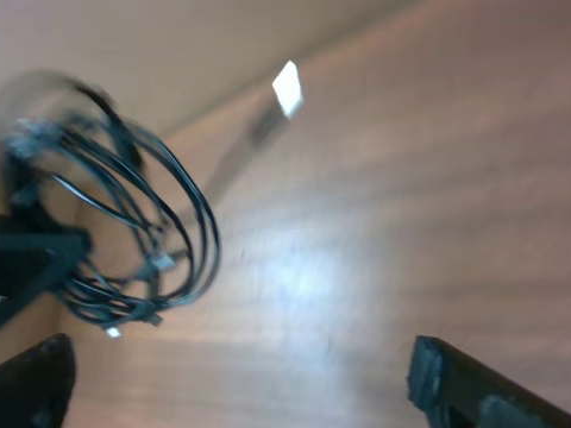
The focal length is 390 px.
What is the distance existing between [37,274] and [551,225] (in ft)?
1.248

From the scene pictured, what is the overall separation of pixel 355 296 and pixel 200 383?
265 mm

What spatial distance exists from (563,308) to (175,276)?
50.3 centimetres

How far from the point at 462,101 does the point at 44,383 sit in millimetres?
419

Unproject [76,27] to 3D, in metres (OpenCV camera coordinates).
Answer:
(-0.278, -0.248, 0.485)

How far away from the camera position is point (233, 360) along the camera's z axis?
0.499 m

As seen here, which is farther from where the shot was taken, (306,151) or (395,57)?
(306,151)

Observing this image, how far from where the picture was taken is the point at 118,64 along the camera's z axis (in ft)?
1.820

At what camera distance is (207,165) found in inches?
25.02

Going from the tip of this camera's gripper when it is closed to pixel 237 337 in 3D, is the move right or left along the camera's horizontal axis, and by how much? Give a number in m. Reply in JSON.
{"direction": "left", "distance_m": 0.055}

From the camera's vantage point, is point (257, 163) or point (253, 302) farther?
point (257, 163)

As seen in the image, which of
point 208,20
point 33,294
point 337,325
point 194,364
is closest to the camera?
point 33,294

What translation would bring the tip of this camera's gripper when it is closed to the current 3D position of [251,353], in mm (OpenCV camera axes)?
(-34, 141, 389)

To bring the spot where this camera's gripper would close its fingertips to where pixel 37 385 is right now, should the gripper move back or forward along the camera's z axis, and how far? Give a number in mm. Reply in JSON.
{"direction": "back", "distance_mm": 22}

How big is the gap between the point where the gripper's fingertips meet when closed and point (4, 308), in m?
0.200

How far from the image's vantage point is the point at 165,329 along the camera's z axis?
23.66 inches

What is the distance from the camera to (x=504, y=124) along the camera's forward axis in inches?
14.54

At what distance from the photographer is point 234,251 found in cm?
54.6

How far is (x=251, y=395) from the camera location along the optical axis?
468 mm

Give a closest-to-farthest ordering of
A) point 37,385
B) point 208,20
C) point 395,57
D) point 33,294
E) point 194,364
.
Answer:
1. point 37,385
2. point 33,294
3. point 395,57
4. point 208,20
5. point 194,364

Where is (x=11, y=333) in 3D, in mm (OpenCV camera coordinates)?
(-592, 259, 774)

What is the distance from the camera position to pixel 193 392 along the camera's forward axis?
1.737 ft

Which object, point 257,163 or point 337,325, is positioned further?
point 257,163

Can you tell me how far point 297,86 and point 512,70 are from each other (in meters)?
0.261

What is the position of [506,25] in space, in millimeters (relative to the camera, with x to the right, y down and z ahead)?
(211, -182, 390)

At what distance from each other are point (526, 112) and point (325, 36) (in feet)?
0.893

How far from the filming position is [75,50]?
1.718ft
